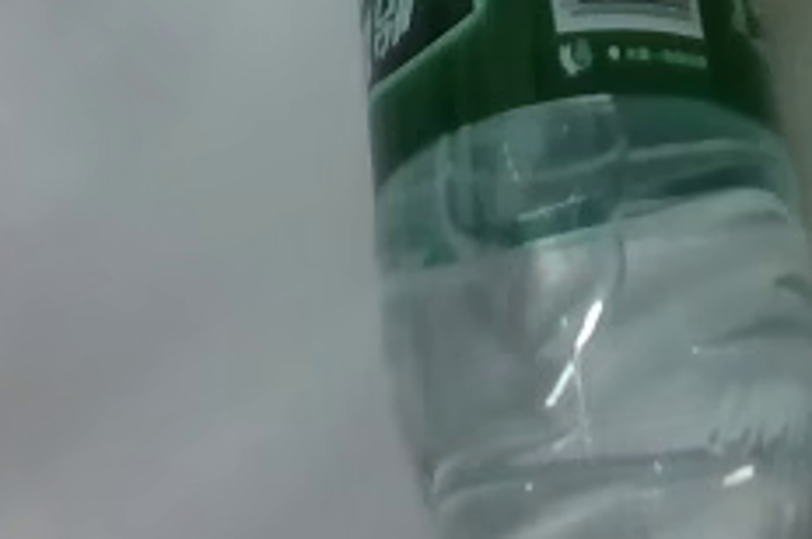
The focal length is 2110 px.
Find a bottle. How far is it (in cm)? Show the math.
Position in the image: (589, 229)
Edges: (385, 301), (810, 265)
Apparent size = sqrt((810 - 385)^2 + (301 - 265)^2) = 427 px
Actual size ≈ 5.8 cm
Depth = focal length * actual size / apparent size = 2110 * 5.8 / 427 = 28.7 cm
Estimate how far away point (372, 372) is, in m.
0.336
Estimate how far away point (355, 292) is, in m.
0.343
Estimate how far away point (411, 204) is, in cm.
28.8
